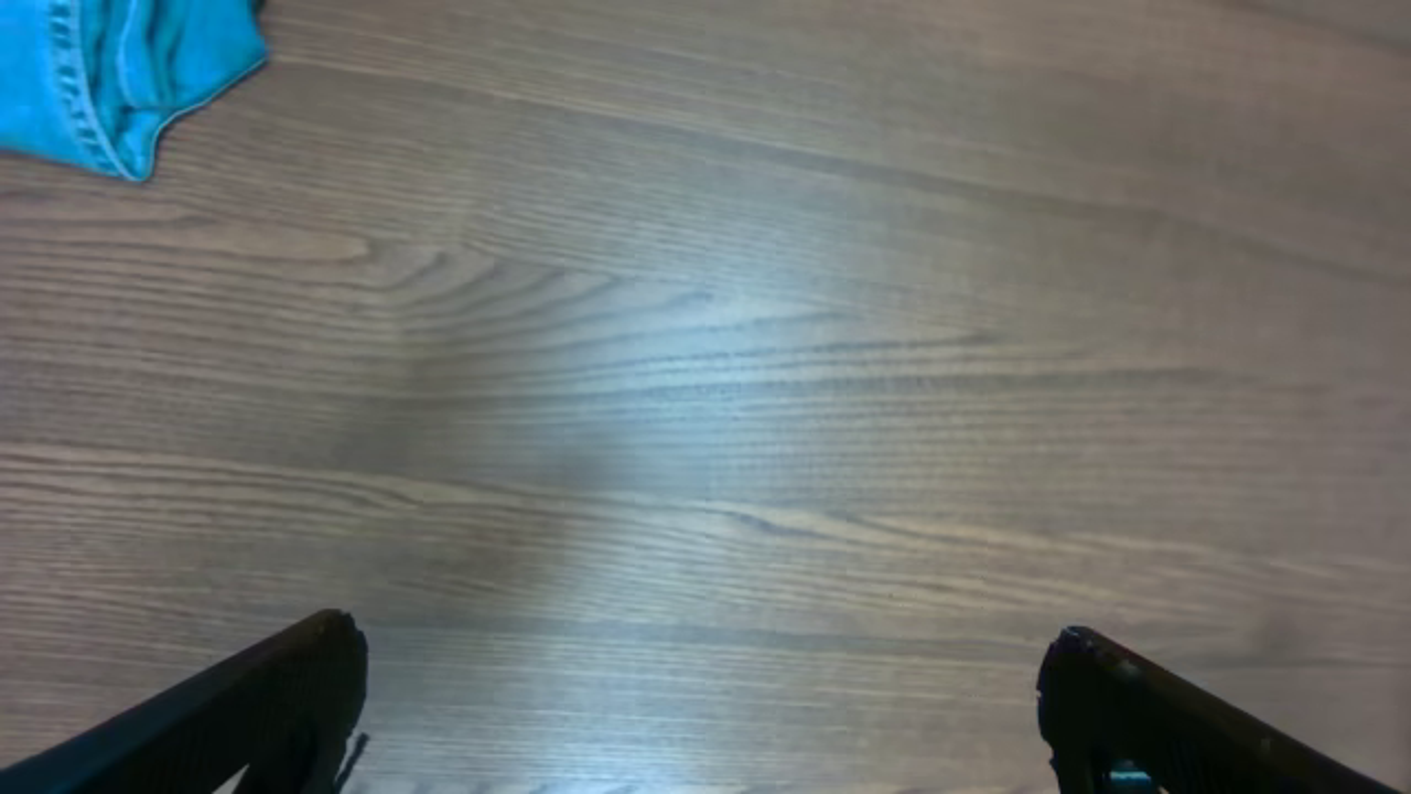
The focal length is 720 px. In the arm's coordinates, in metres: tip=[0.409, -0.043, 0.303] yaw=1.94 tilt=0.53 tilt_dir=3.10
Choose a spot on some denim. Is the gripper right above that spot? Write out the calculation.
Denim: pixel (115, 65)
Going straight down, the gripper lands at: (579, 470)
Offset right in the picture ≈ -0.214 m
Offset up in the picture ≈ 0.189 m
Picture right, in the arm's axes = (cos(yaw), sin(yaw)) = (cos(1.94), sin(1.94)) = (-0.361, 0.933)
Picture up, in the arm's axes = (-sin(yaw), cos(yaw)) = (-0.933, -0.361)
Move = offset right · picture right + offset up · picture up = -0.214 · (-0.361, 0.933) + 0.189 · (-0.933, -0.361) = (-0.099, -0.268) m
New position = tip + move = (0.409, -0.043) + (-0.099, -0.268) = (0.310, -0.311) m
Distance to move = √((-0.099)² + (-0.268)²) = 0.286 m
Lined up (within 0.02 m)? 0.286 ≥ 0.02, so no
